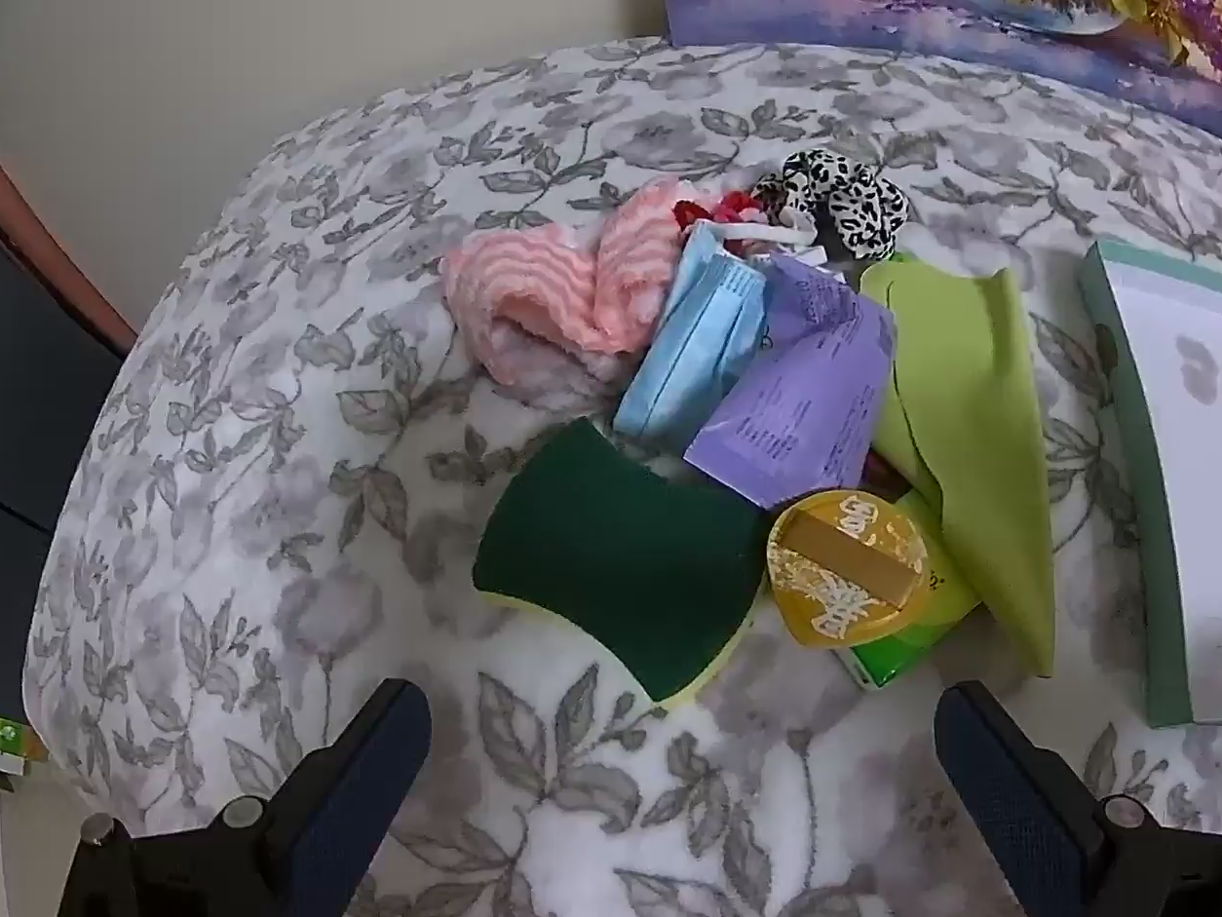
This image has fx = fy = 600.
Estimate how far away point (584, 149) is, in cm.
34.1
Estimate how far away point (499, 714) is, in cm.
21.0
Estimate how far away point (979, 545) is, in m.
0.175
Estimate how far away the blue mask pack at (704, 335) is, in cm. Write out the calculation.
Real size: about 7.4 cm
Endpoints: (659, 445), (737, 257)
Size in pixels = sqrt((737 - 659)^2 + (445 - 257)^2) = 204 px
Depth = focal length * real size / size in pixels = 600 * 7.4 / 204 = 21.8 cm
